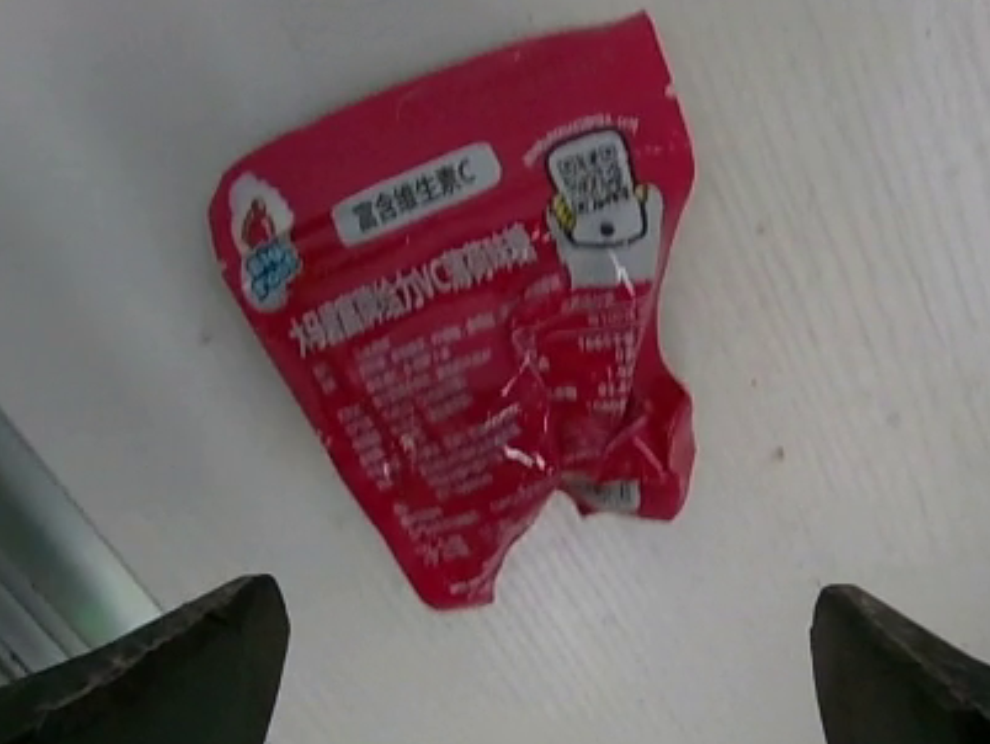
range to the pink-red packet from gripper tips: 7 cm
